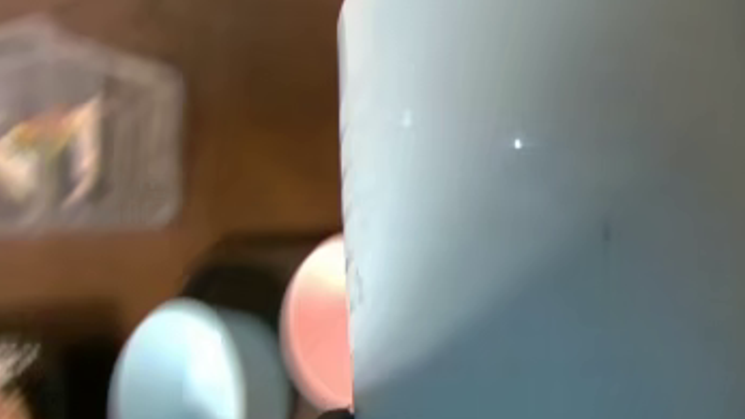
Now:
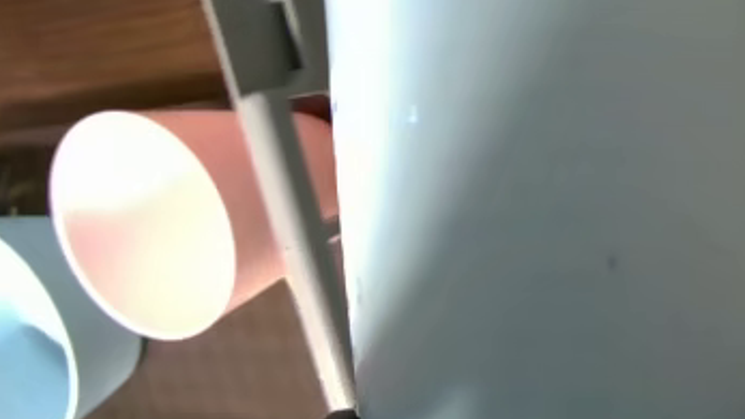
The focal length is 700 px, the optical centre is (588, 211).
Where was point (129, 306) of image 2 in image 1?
[317, 381]
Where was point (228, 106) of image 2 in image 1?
hidden
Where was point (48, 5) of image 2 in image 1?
[290, 166]
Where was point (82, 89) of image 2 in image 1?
[296, 227]
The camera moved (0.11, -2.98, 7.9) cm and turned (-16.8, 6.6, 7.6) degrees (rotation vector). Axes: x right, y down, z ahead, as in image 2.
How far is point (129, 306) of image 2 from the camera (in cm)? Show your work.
In image 1: (317, 381)
Lens distortion: small
Corrected for the turn = (317, 381) rotated by (16.8, -6.6, -7.6) degrees = (243, 216)
Disparity in x = 243 - 129 = 114 px
Pixels from centre = 243 - 588 = -345 px
Depth = (focal length · move right - pixels from centre · move ahead) / disparity = (700 · 0.11 - (-345) · 7.9) / 114 = (77 - (-2725.5)) / 114 = 2802.5 / 114 = 24.6 cm
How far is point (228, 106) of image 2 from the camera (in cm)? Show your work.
In image 1: hidden, so can't triangulate
Estimated depth ≈ 30.6 cm
